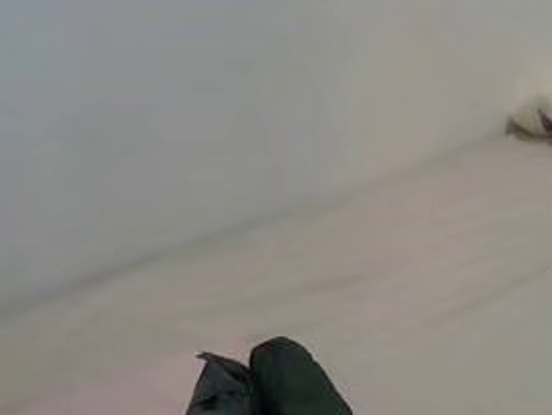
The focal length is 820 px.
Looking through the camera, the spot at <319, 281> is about 98.6 cm away.
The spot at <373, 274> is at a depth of 99.8 cm.
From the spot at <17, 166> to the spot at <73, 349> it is 22.1 cm.
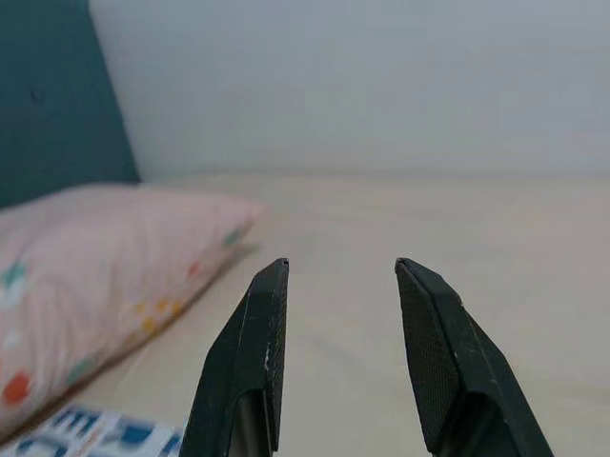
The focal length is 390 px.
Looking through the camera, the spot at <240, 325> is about 7.8 cm away.
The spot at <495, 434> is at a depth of 6.3 cm.
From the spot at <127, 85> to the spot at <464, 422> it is 105.0 cm.
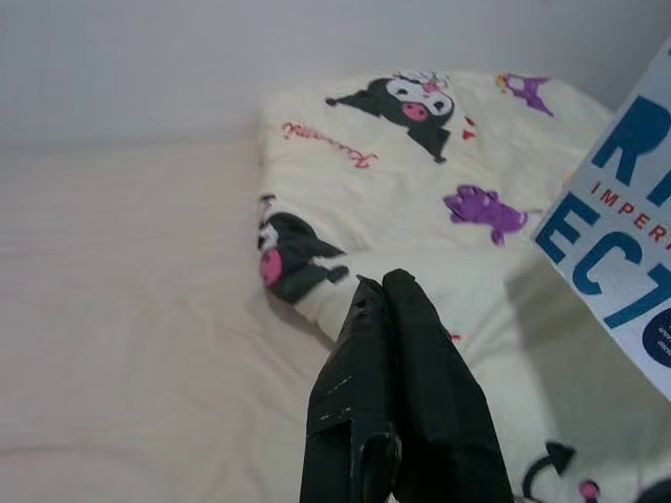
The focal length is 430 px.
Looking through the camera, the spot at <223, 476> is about 32.2 cm away.
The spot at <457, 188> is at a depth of 56.2 cm.
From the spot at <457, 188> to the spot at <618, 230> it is 34.3 cm.
